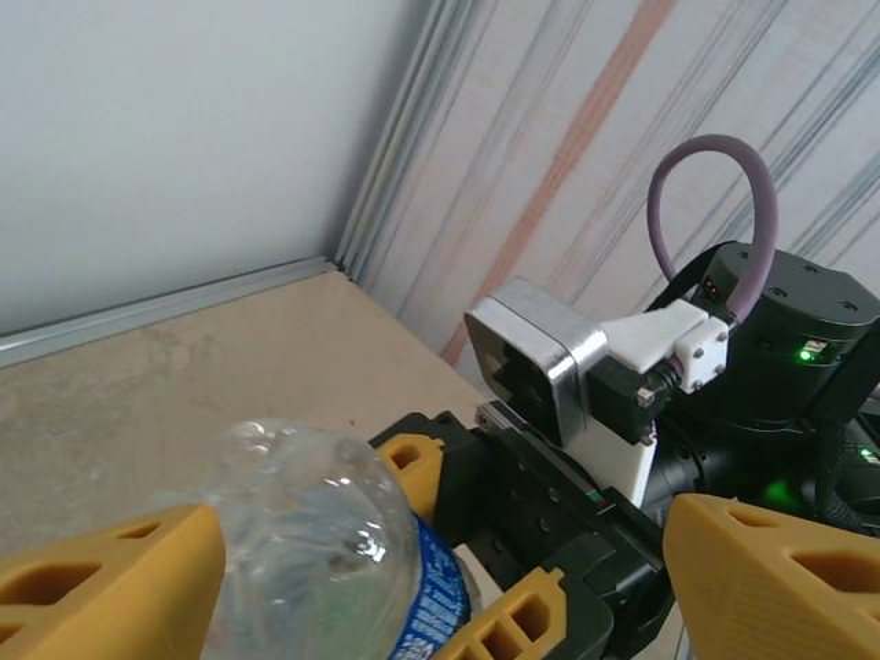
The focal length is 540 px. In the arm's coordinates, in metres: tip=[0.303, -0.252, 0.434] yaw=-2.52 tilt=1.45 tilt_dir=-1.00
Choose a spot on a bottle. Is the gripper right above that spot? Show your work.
Bottle: pixel (337, 574)
Spot straight below the gripper: (366, 625)
Gap right in the image ≈ -0.010 m
Gap up in the image ≈ 0.006 m
Image right, in the arm's axes = (cos(yaw), sin(yaw)) = (cos(-2.52), sin(-2.52)) = (-0.813, -0.582)
Image up, in the arm's axes = (-sin(yaw), cos(yaw)) = (0.582, -0.813)
Move = gap right × image right + gap up × image up = -0.010 × (-0.813, -0.582) + 0.006 × (0.582, -0.813) = (0.012, 0.001) m
New position = tip + move = (0.303, -0.252) + (0.012, 0.001) = (0.315, -0.251) m
Distance to move = √(0.012² + 0.001²) = 0.012 m
Lined up (within 0.02 m)? 0.012 < 0.02, so yes
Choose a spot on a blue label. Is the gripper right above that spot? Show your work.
Blue label: pixel (442, 605)
Spot straight below the gripper: (366, 625)
Gap right in the image ≈ 0.026 m
Gap up in the image ≈ 0.019 m
Image right, in the arm's axes = (cos(yaw), sin(yaw)) = (cos(-2.52), sin(-2.52)) = (-0.813, -0.582)
Image up, in the arm's axes = (-sin(yaw), cos(yaw)) = (0.582, -0.813)
Move = gap right × image right + gap up × image up = 0.026 × (-0.813, -0.582) + 0.019 × (0.582, -0.813) = (-0.010, -0.031) m
New position = tip + move = (0.303, -0.252) + (-0.010, -0.031) = (0.293, -0.283) m
Distance to move = √((-0.010)² + (-0.031)²) = 0.033 m
Lined up (within 0.02 m)? 0.033 ≥ 0.02, so no
